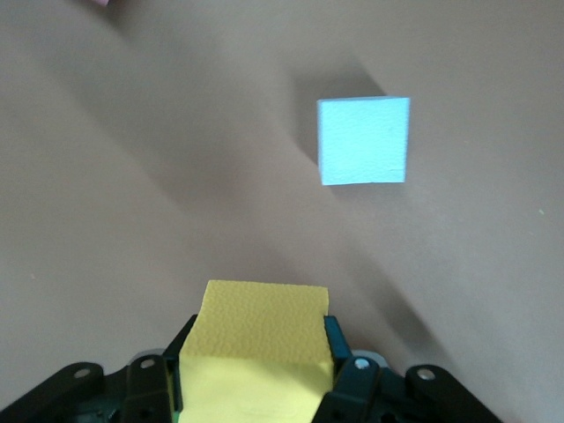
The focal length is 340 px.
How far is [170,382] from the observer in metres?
0.111

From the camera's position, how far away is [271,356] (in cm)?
11.6

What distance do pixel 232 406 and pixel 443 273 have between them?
0.928ft

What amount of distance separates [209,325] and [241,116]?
0.210 meters

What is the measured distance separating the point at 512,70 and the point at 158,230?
343 mm

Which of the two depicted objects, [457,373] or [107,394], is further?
[457,373]

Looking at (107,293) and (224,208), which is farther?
(107,293)

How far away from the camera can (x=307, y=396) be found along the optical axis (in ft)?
0.388

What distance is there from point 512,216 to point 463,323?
0.405 ft

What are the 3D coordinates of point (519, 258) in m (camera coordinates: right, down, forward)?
(0.229, 0.042, 0.330)

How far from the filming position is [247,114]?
297 mm

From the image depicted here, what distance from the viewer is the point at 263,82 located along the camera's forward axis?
28.7 centimetres

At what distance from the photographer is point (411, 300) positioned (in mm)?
351

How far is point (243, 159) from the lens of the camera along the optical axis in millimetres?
310

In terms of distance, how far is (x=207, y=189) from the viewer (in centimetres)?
32.1

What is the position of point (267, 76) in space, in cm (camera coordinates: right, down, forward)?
(-1.4, -11.6, 28.5)

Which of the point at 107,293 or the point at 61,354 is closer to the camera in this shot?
the point at 107,293

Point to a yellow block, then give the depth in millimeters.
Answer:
[256, 347], 120 millimeters
